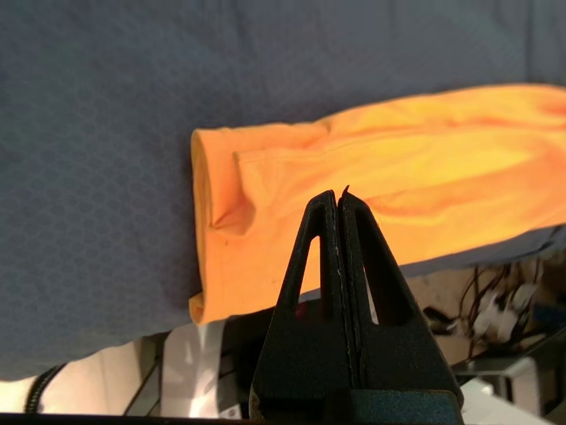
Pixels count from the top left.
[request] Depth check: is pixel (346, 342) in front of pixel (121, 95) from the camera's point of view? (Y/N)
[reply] Y
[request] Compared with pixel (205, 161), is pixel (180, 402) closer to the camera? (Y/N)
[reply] N
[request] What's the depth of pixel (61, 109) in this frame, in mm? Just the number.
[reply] 193
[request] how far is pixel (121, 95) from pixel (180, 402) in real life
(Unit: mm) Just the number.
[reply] 506
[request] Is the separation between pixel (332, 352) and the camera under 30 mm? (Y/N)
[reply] N
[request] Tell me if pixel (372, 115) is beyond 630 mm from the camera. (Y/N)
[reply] N
